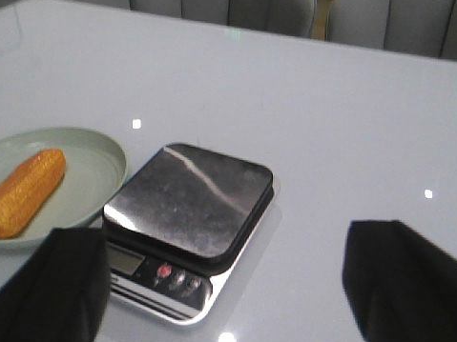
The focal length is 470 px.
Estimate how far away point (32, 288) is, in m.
0.088
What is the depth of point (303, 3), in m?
1.073
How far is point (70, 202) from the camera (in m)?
0.509
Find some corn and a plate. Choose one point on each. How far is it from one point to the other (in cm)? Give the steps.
Corn: pixel (10, 207), depth ≈ 45.8 cm
Plate: pixel (96, 162), depth ≈ 56.9 cm
Difference in the image plane ≈ 6.6 cm
Depth difference = 56.9 - 45.8 = 11.1 cm
Distance = √(difference in the image plane² + depth difference²) = √(6.6² + 11.1²) = 12.9 cm
